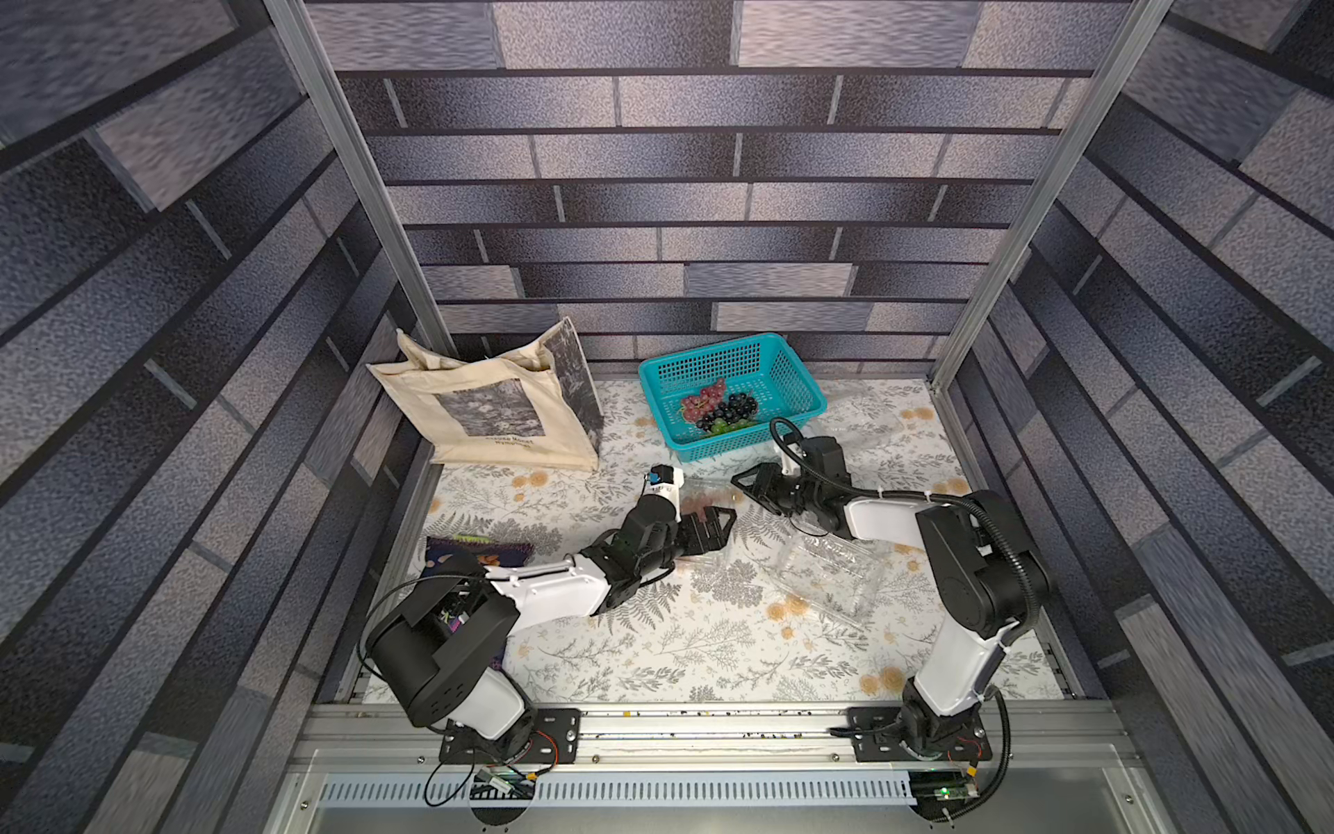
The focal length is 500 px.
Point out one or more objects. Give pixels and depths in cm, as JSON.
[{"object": "teal plastic basket", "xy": [706, 401], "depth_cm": 114.7}, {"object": "green grape bunch", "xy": [719, 427], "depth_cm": 108.3}, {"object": "beige canvas tote bag", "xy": [538, 404], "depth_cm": 94.8}, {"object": "black grape bunch", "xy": [737, 406], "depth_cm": 112.8}]
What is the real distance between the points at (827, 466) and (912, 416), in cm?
49.5
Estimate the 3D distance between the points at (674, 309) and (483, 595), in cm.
79.0
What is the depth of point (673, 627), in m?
0.862
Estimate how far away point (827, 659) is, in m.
0.829
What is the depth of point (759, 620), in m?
0.871
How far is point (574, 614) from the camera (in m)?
0.604
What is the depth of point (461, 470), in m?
1.072
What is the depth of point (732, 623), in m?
0.864
